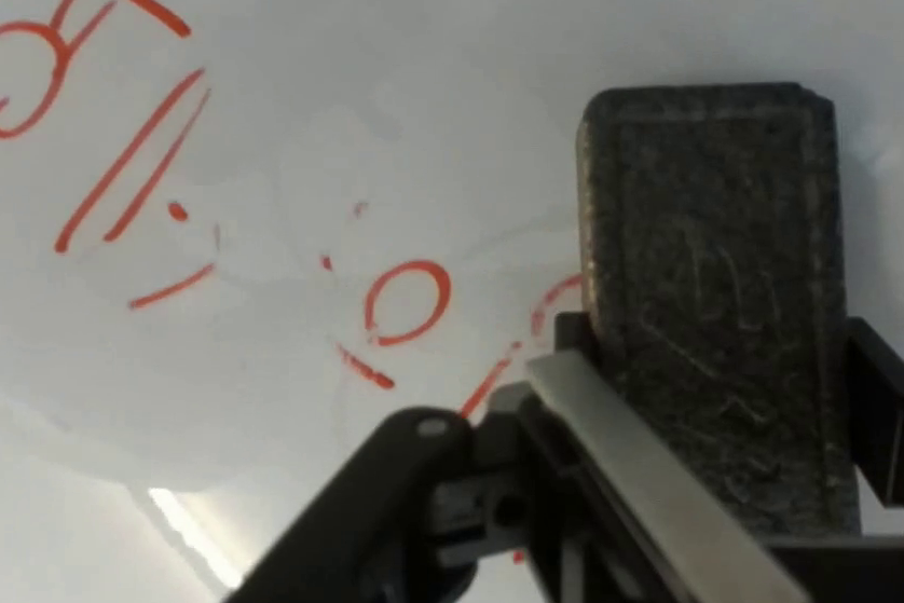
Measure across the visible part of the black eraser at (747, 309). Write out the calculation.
Physical size ≈ 4.8 cm
Edges: (591, 319), (844, 304)
Size in pixels = √((844 − 591)² + (319 − 304)²) = 253 px
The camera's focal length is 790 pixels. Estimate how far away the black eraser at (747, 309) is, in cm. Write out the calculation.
Distance from the camera = focal length × physical size / size in pixels = 790 × 4.8 / 253 = 15.0 cm
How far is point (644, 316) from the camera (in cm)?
14.9
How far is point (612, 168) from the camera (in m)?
0.152
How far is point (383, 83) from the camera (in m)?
0.186
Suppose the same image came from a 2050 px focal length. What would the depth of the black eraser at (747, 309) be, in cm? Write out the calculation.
Distance from the camera = focal length × physical size / size in pixels = 2050 × 4.8 / 253 = 38.9 cm
